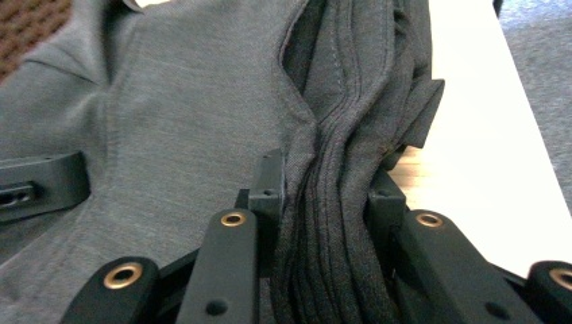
range to pixel <340, 235>: 7 centimetres.
closer: pixel <37, 38> or the stacked folded layers near <331, 218>: The stacked folded layers near <331, 218>.
range to pixel <227, 184>: 11 centimetres.
pixel <323, 60> range from camera: 10 centimetres.
pixel <118, 205> to the stacked folded layers near <331, 218> straight line: 8 centimetres.
shallower of pixel <364, 104> and pixel <22, 27>: Pixel <364, 104>.
pixel <118, 205> depth from viewpoint: 11 centimetres.
